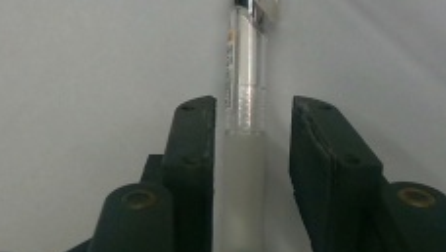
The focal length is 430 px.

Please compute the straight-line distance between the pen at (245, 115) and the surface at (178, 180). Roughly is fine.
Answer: 4 cm
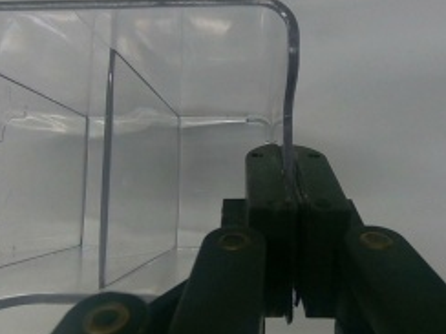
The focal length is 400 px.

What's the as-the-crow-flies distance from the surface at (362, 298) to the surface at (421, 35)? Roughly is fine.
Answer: 14 cm
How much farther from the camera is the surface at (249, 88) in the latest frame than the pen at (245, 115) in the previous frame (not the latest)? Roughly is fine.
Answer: 6 cm
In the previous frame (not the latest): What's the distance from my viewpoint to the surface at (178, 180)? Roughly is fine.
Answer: 7 cm
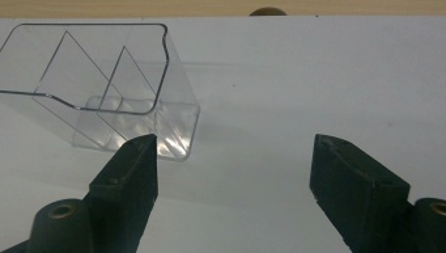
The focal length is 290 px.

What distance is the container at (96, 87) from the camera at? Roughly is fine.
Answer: 27 cm
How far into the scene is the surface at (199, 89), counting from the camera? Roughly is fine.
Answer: 28 cm
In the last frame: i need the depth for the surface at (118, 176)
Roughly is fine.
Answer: 7 cm
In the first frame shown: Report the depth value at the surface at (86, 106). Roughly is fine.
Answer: 13 cm
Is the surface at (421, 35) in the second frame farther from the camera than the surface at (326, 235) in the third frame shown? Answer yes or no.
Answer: no
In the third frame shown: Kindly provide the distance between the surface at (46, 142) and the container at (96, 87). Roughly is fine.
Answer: 8 cm
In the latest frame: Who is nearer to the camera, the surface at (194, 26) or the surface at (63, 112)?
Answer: the surface at (63, 112)
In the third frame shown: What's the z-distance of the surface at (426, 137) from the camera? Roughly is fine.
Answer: 23 cm
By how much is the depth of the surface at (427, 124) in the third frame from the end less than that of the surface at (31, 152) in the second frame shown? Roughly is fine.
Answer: 9 cm
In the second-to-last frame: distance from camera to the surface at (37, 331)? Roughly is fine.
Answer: 21 cm
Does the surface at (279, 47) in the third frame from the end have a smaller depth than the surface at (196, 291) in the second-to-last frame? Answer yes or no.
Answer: no
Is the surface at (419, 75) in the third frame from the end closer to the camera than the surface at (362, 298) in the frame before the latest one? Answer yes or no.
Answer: no
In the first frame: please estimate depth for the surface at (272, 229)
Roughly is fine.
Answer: 12 cm
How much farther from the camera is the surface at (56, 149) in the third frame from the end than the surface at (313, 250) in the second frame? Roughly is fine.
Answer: 6 cm
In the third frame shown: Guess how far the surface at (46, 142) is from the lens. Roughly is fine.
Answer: 29 cm
